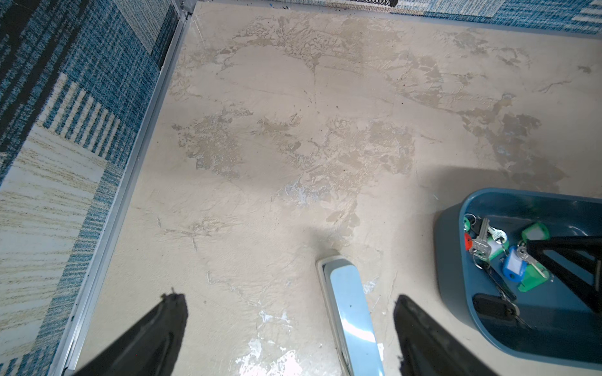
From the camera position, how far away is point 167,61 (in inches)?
16.38

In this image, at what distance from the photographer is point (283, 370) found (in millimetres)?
268

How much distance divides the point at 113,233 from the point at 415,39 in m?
0.59

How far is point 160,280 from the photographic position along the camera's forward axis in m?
0.29

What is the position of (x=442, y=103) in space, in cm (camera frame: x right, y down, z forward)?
(23.8, -13.4, 37.6)

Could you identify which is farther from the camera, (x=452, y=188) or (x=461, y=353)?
(x=452, y=188)

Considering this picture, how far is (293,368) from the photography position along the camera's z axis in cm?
26.9

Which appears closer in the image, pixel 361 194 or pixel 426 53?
pixel 361 194

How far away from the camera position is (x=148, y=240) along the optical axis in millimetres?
299

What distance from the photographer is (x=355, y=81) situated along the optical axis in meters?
0.38

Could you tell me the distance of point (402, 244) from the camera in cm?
31.3

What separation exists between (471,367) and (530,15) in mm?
632

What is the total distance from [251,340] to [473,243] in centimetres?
32.1

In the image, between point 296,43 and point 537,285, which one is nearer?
point 537,285

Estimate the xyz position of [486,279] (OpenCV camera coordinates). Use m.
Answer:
(0.247, 0.114, 0.306)

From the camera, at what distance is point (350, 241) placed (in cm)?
31.1

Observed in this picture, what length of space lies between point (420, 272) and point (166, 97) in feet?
1.55

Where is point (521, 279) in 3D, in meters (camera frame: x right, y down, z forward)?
(0.292, 0.113, 0.305)

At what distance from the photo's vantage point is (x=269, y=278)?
294 millimetres

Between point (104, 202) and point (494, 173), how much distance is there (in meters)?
0.61

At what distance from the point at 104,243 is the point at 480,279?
53.8cm

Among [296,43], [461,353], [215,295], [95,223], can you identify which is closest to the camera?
[461,353]

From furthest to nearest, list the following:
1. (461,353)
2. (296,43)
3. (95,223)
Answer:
(296,43)
(95,223)
(461,353)
